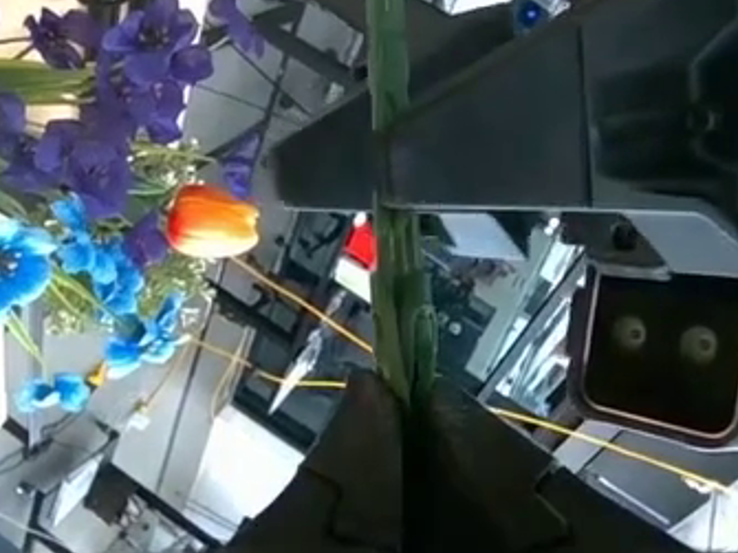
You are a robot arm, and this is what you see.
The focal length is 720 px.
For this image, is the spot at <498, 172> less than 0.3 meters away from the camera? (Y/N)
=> Y
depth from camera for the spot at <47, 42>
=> Roughly 0.26 meters from the viewpoint.
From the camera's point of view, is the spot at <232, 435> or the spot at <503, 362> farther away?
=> The spot at <232, 435> lies farther out.
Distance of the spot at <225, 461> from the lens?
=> The spot at <225, 461> sits about 5.45 meters away.
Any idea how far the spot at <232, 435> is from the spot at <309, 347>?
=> I get 2.78 meters.
